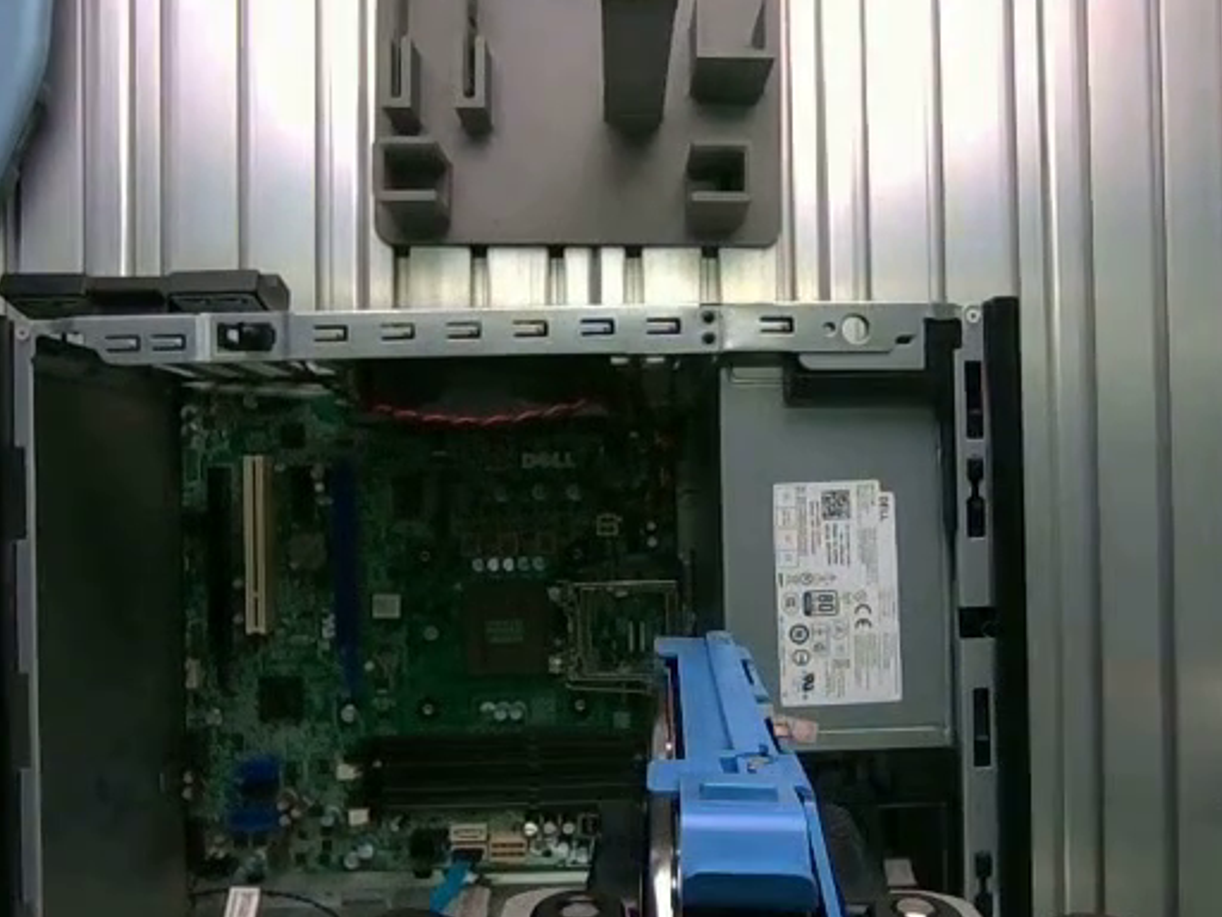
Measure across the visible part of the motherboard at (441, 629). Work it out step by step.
True size ≈ 24.2 cm
Edge pixels: (188, 631), (682, 628)
Size in the image = √((682 - 188)² + (631 - 628)²) = 494 px
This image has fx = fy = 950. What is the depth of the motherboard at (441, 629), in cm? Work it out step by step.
Depth = focal length × true size / size in the image = 950 × 24.2 / 494 = 46.5 cm
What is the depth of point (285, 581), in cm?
45.9
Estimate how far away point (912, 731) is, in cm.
32.8
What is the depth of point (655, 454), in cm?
46.7
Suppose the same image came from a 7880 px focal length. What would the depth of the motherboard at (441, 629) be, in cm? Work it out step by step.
Depth = focal length × true size / size in the image = 7880 × 24.2 / 494 = 386.0 cm
